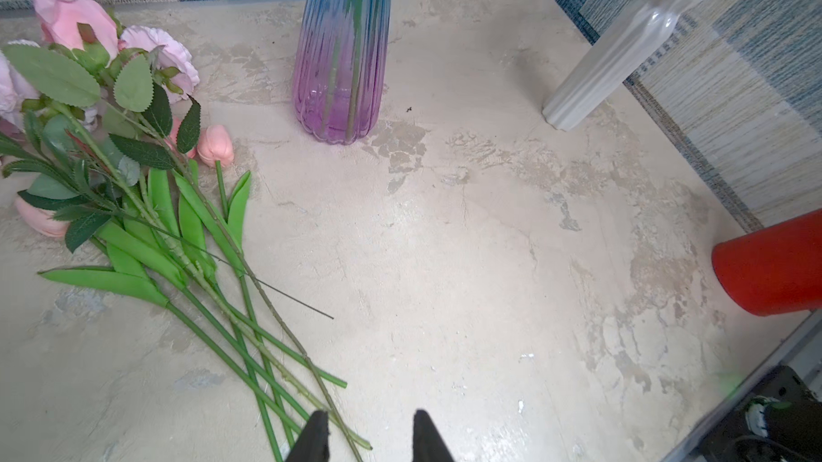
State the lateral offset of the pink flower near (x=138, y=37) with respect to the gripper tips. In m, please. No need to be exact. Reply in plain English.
Probably 0.23m left.
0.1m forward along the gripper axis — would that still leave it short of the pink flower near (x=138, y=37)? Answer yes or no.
Yes
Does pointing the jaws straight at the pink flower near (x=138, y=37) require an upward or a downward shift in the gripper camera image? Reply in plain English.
It's up.
